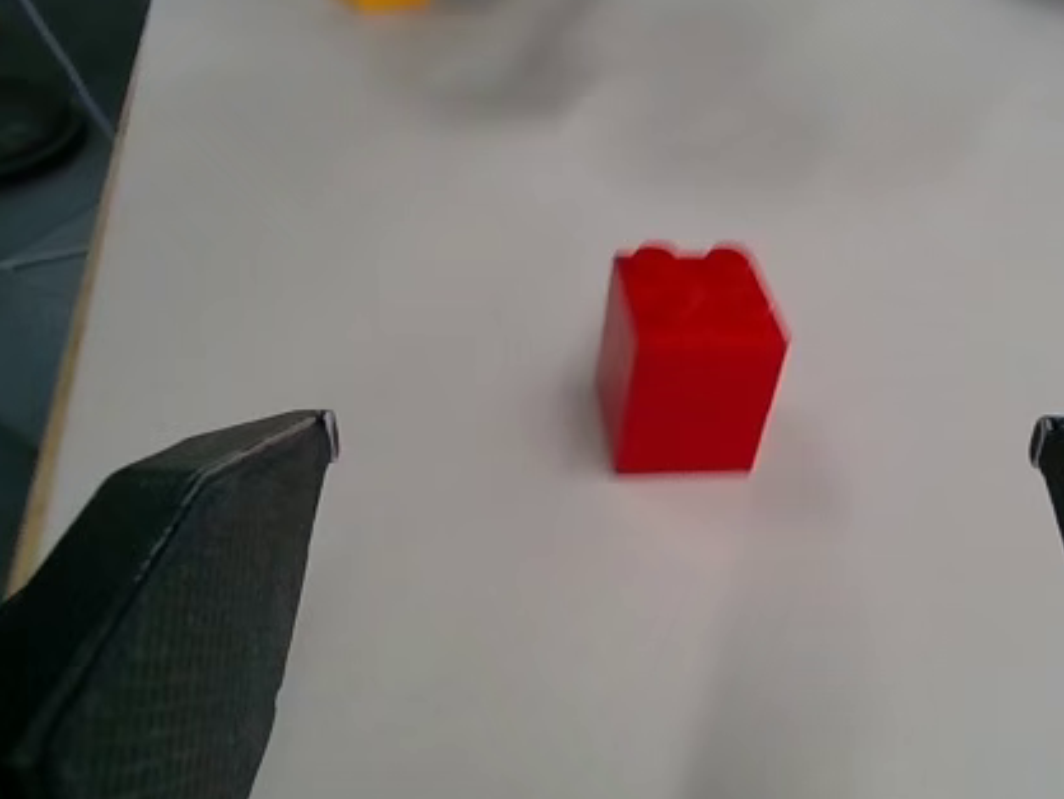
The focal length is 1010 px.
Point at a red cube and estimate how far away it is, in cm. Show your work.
Position in the image: (693, 349)
Opposite edges: (693, 255), (693, 472)
Size in pixels = 472 - 255 = 217 px
Actual size ≈ 4.6 cm
Distance from the camera = focal length * actual size / size in pixels = 1010 * 4.6 / 217 = 21.4 cm
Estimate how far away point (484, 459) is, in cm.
21.5
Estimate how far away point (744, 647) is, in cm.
18.6
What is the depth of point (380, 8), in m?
0.384
